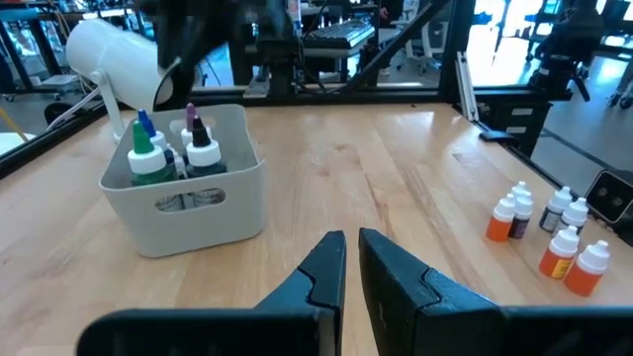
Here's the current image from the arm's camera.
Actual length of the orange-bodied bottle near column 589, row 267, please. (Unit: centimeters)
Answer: about 4.9 cm
